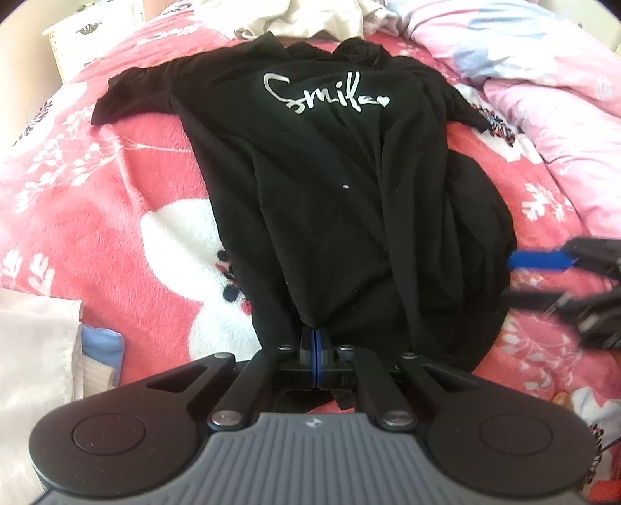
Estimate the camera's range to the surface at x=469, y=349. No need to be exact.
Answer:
20 cm
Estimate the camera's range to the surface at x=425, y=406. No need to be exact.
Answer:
7 cm
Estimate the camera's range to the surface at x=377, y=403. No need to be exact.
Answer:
7 cm
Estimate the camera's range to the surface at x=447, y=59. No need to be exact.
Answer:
43 cm
